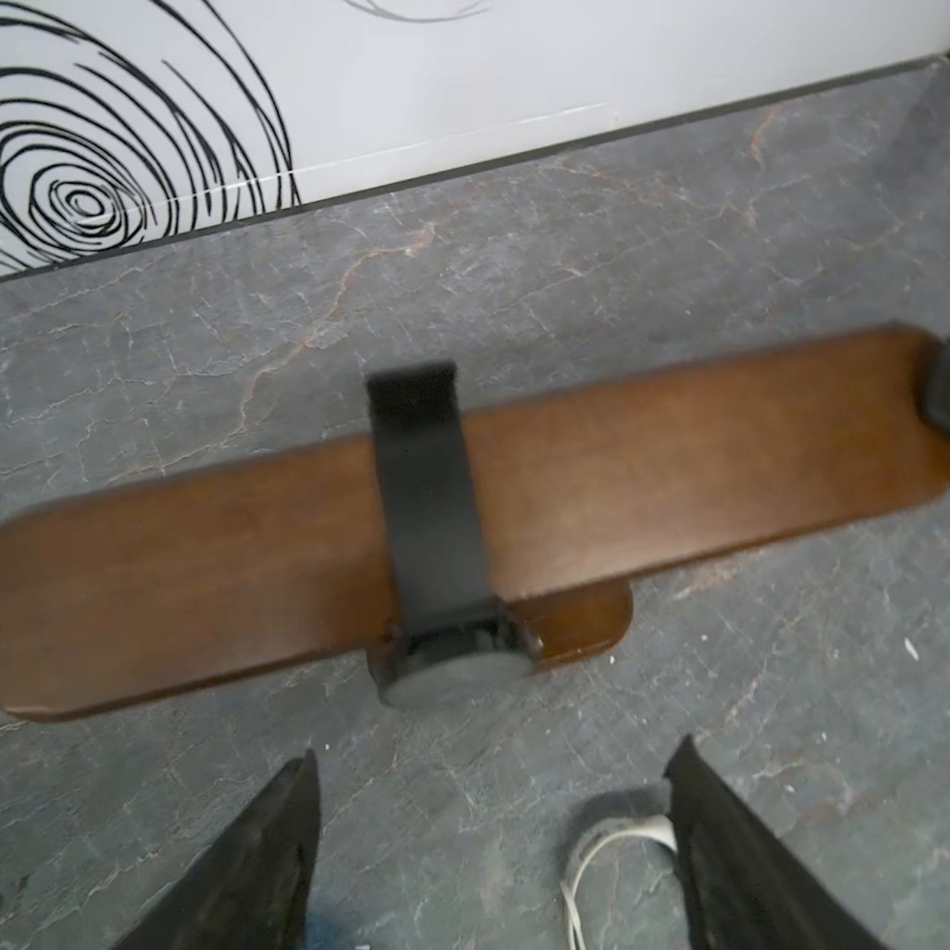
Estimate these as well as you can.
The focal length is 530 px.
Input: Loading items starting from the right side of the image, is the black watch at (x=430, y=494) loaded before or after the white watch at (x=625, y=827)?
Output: after
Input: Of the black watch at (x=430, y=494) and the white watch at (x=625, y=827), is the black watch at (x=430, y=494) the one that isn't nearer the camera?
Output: no
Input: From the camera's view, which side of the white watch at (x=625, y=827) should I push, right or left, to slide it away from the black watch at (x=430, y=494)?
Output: left
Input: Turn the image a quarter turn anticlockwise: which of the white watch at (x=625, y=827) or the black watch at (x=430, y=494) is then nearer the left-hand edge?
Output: the black watch
